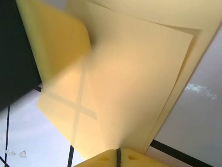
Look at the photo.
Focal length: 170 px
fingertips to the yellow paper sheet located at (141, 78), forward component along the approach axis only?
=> about 1.2 cm
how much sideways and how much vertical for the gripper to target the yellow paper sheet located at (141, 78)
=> right by 1.1 cm, up by 4.3 cm
